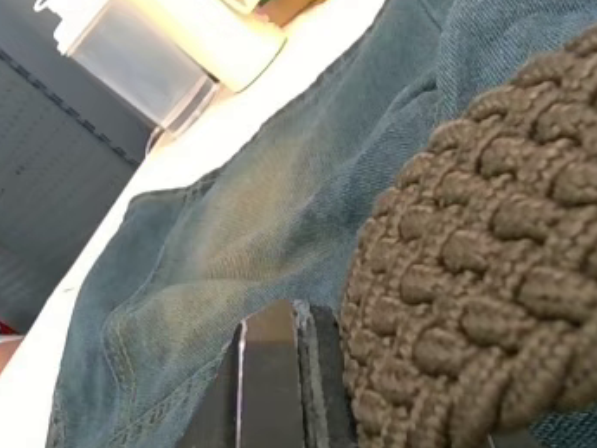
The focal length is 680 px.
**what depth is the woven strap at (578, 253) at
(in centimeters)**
5.5

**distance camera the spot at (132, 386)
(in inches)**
11.2

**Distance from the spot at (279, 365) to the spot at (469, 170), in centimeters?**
2.7

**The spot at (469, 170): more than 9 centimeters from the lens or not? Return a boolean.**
False

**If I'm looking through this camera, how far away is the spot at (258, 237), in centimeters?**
28.7

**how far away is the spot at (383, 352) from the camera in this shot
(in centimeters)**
6.3

